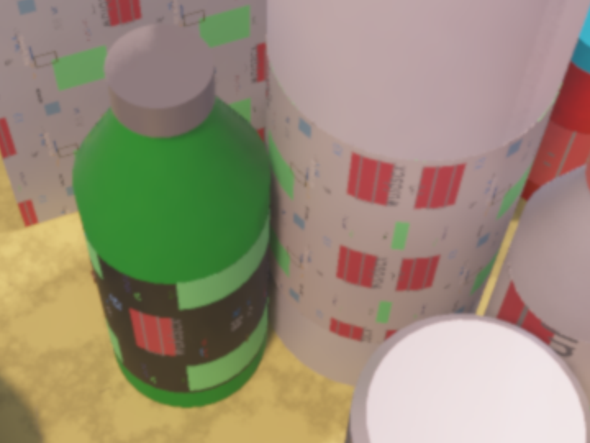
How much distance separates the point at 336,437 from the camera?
41.4 centimetres

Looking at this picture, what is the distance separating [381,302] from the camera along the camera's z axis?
0.364 metres

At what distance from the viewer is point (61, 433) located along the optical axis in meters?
0.411

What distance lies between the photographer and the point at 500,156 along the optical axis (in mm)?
302

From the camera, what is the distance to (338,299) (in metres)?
0.370
